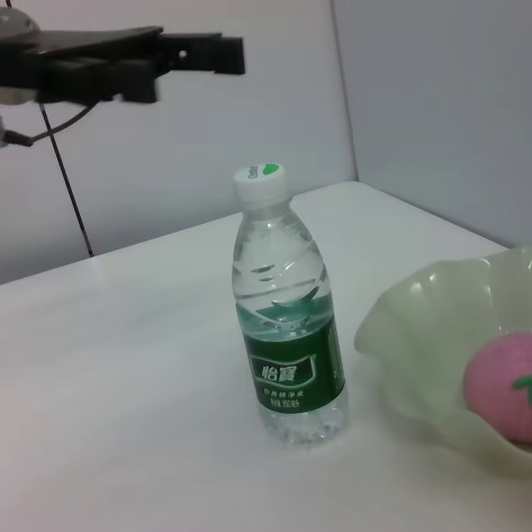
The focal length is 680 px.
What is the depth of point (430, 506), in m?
0.38
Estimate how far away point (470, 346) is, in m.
0.49
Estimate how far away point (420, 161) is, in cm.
74.9
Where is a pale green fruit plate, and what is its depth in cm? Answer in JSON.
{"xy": [427, 325], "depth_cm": 49.1}
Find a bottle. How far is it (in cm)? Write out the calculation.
Pixel: (279, 280)
Opposite edges: (237, 313), (331, 296)
Span in the image = sqrt((331 - 237)**2 + (313 - 296)**2) = 96 px
Physical span ~ 5.8 cm
Distance from the camera = focal length * physical span / span in the image = 680 * 5.8 / 96 = 41.1 cm
